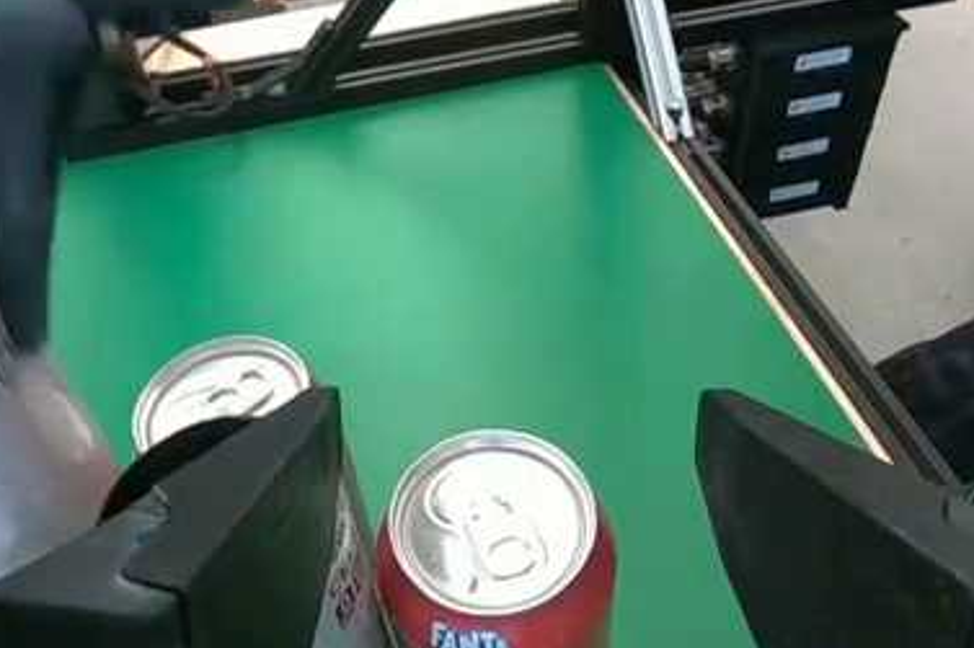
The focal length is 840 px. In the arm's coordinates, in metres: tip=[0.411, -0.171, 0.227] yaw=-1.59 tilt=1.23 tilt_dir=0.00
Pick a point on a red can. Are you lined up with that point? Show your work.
Red can: pixel (489, 579)
Going straight down, the gripper lands: below the picture
Offset right in the picture ≈ -0.006 m
Offset up in the picture ≈ 0.038 m
Picture right, in the arm's axes = (cos(yaw), sin(yaw)) = (cos(-1.59), sin(-1.59)) = (-0.019, -1.000)
Picture up, in the arm's axes = (-sin(yaw), cos(yaw)) = (1.000, -0.019)
Move = offset right * picture right + offset up * picture up = -0.006 * (-0.019, -1.000) + 0.038 * (1.000, -0.019) = (0.038, 0.005) m
Target = tip + move = (0.411, -0.171) + (0.038, 0.005) = (0.449, -0.166) m
Length of the move = sqrt(0.038^2 + 0.005^2) = 0.038 m
Lined up (within 0.02 m)? 0.038 >= 0.02, so no
